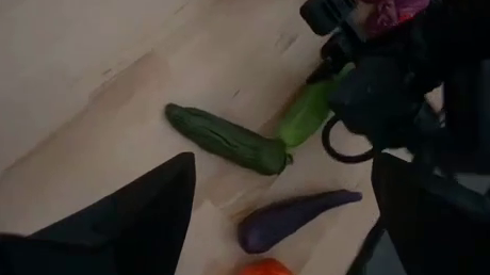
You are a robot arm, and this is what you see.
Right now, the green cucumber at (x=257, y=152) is 23.0 centimetres from the gripper tips.
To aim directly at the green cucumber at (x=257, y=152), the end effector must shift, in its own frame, down.
